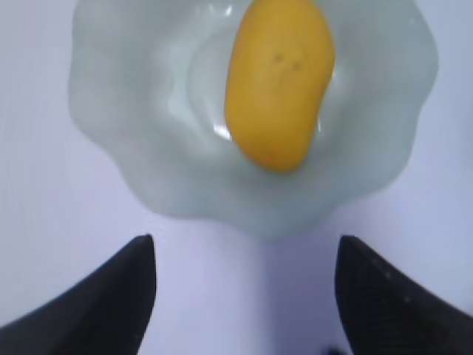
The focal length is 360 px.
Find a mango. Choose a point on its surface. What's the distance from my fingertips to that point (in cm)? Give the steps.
Where the fingertips would meet: pixel (243, 259), depth: about 12.0 cm
Mango: pixel (280, 82), depth: about 20.2 cm
Ahead = object depth - fingertip depth = 20.2 - 12.0 = 8.2 cm
Right of the fingertips: about 2.2 cm
Down from the fingertips: about -7.7 cm
Straight-line distance = sqrt(ahead^2 + right^2 + down^2) = sqrt(8.2^2 + 2.2^2 + (-7.7)^2) = 11.5 cm
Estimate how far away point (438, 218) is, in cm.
25.0
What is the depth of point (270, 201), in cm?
25.5
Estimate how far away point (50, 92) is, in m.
0.269
